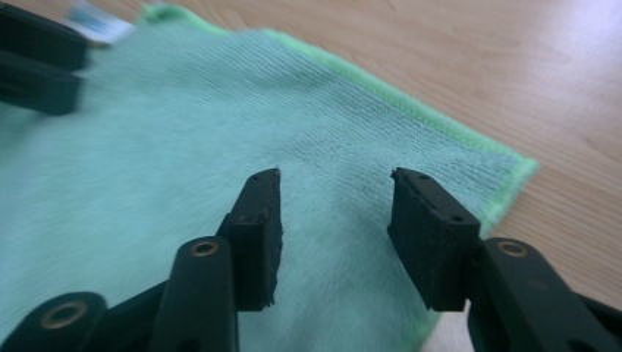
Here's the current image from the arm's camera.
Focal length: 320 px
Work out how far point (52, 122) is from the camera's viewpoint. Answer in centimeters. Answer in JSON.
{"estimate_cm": 16.3}
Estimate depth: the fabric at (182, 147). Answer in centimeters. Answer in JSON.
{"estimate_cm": 14.9}
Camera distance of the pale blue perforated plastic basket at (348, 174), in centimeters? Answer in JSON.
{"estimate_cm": null}
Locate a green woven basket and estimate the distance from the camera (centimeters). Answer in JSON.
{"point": null, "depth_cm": null}
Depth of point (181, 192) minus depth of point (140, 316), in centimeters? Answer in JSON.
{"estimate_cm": 6.9}
